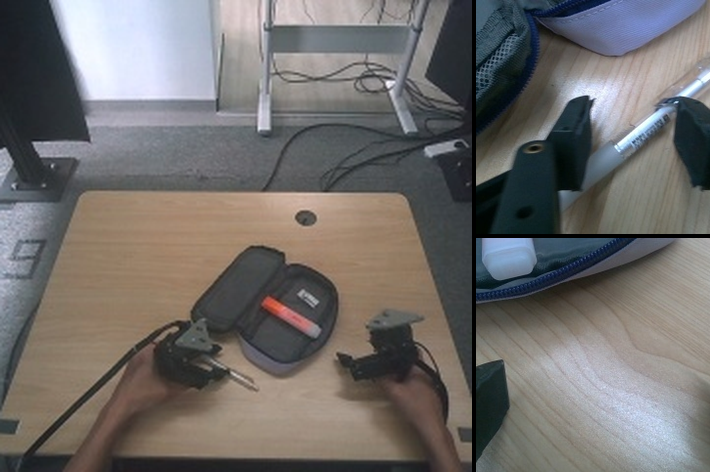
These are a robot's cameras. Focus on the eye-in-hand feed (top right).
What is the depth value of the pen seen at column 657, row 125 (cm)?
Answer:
10.3 centimeters
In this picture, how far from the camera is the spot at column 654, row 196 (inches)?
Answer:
3.8 inches
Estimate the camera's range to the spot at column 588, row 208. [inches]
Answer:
3.9 inches
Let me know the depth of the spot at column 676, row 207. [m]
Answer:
0.094 meters
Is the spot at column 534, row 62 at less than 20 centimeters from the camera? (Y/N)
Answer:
Y
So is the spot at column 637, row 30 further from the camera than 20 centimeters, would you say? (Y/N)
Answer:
N
